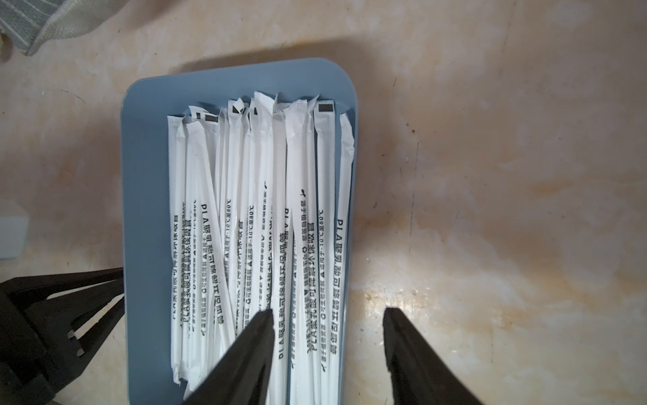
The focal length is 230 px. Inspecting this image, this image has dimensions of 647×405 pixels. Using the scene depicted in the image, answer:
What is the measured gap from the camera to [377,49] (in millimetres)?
156

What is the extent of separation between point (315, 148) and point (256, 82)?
0.058 meters

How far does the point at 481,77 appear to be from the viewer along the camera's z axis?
0.137 metres

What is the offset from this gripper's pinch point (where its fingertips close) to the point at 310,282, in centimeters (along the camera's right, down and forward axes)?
(-1.1, 0.7, 7.4)

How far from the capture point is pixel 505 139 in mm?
135

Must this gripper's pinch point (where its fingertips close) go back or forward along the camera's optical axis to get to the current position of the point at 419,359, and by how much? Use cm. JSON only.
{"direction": "back", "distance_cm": 2.6}

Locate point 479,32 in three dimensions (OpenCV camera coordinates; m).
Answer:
(0.093, -0.094, 0.137)

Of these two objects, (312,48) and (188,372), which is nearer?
(312,48)

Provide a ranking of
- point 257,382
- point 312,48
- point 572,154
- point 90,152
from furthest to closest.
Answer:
1. point 90,152
2. point 312,48
3. point 572,154
4. point 257,382

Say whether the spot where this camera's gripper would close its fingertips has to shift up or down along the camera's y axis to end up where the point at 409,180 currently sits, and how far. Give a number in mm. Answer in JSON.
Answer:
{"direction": "up", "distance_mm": 63}

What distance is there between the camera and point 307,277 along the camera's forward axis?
0.548ft

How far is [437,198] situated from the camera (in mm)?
148

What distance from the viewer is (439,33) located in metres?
0.143

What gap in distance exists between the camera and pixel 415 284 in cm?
15.4

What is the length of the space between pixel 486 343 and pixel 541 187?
94mm

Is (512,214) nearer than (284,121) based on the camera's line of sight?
Yes

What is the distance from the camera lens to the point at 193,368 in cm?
20.7

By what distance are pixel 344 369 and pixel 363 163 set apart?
0.144 m

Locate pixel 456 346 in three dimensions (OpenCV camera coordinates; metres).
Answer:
(0.086, 0.089, 0.147)

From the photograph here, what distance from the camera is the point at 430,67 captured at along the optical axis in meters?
0.146

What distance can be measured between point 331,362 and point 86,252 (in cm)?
31.3

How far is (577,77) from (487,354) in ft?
0.519

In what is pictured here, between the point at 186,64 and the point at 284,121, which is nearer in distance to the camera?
the point at 284,121

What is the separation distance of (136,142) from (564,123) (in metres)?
0.295

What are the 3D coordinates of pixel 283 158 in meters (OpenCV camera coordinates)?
(-0.031, -0.029, 0.171)

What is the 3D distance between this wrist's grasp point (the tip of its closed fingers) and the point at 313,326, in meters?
0.085

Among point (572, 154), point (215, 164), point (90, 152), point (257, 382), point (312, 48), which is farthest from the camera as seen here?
point (90, 152)
